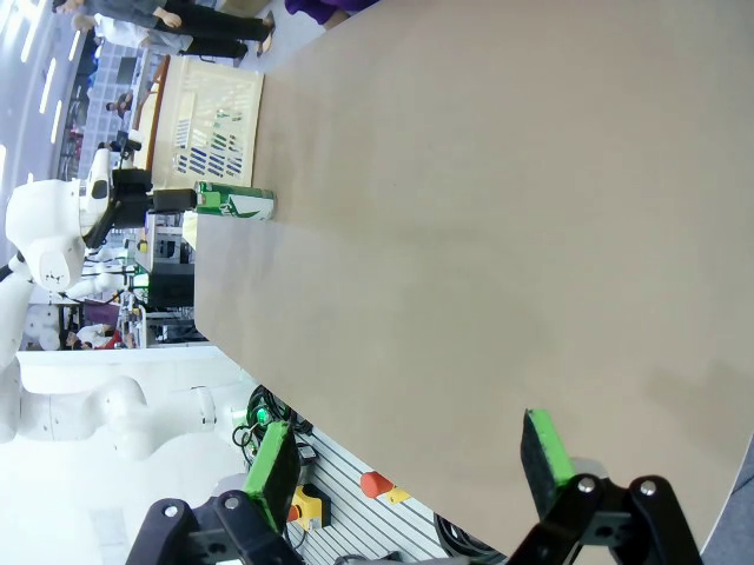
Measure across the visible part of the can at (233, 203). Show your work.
Real size ≈ 4.4 cm
Edges: (232, 216), (236, 186)
Size in pixels = √((236 − 232)² + (216 − 186)²) = 30 px
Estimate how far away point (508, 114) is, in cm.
30.7
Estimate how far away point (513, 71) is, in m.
0.298
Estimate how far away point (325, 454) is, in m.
0.742
